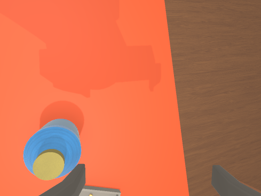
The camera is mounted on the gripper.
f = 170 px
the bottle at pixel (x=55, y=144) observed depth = 0.2 m.
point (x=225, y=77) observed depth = 1.4 m.
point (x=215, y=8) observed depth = 1.3 m.
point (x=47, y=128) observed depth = 0.2 m.
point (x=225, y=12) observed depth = 1.4 m.
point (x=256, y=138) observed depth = 1.5 m.
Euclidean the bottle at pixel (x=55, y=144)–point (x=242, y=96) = 1.6 m.
